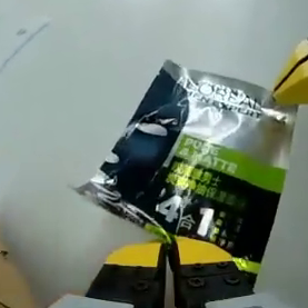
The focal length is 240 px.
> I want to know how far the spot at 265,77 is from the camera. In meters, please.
Roughly 0.211 m.
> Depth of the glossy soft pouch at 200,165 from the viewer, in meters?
Around 0.148 m.
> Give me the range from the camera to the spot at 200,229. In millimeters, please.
About 132 mm from the camera.
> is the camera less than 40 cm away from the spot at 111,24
yes
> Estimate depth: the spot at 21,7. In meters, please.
Roughly 0.341 m.
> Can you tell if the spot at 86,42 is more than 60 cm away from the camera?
no
